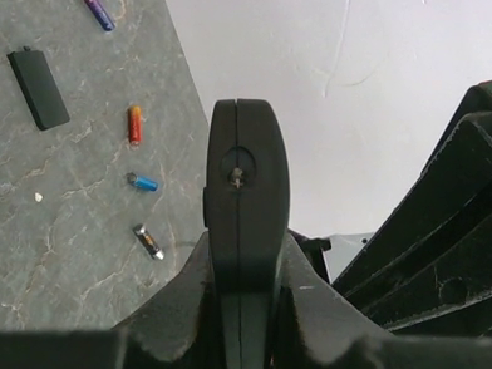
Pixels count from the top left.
Say the depth of the spot at (89, 318). (Unit: mm) Roughly is fine. about 348 millimeters
Am I right that the small black cover at (39, 88) is closer to the camera than the spot at (94, 122), or not? (yes/no) yes
Which is closer to the camera if you compare the spot at (51, 105) and the spot at (384, 77)? the spot at (51, 105)
Out of the spot at (168, 329) and the spot at (240, 10), which is closer in? the spot at (168, 329)
depth of the spot at (221, 218)
(Unit: mm) Roughly is fine. about 80 millimeters
